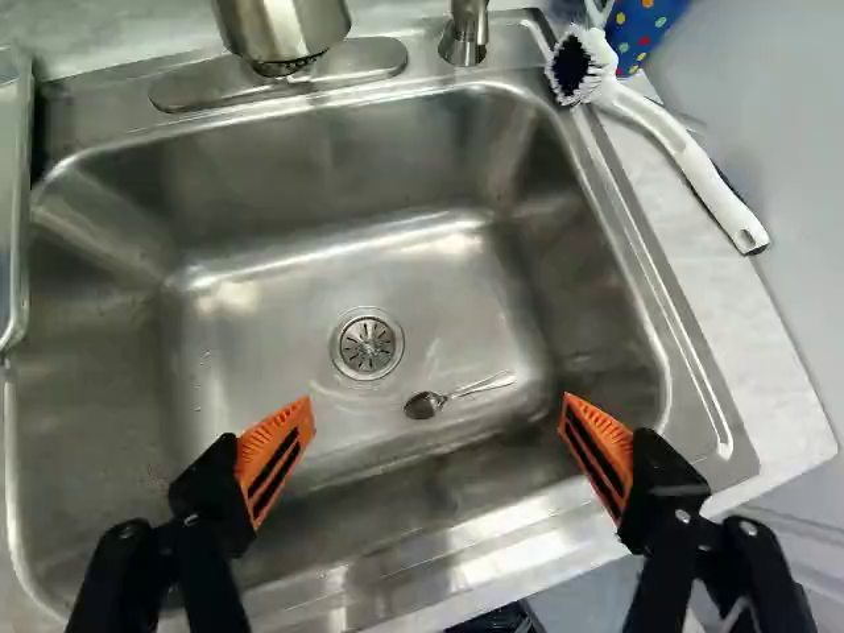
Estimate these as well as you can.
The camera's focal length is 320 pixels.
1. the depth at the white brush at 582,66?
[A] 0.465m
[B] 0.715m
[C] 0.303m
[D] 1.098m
C
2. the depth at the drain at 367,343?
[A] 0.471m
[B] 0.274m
A
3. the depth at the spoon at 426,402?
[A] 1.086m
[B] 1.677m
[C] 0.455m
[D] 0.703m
C
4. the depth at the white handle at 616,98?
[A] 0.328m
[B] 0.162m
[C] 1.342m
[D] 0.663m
A
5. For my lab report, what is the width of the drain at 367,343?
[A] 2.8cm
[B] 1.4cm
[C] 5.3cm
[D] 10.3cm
D
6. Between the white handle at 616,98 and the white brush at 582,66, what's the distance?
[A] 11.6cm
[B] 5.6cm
B
